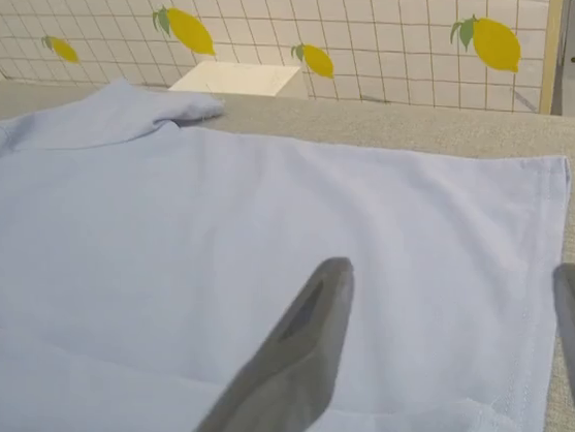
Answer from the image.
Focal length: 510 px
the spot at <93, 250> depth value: 34.5 cm
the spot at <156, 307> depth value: 29.7 cm
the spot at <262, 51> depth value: 103.9 cm
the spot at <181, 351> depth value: 27.1 cm
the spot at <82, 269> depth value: 33.5 cm
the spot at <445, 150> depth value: 35.8 cm
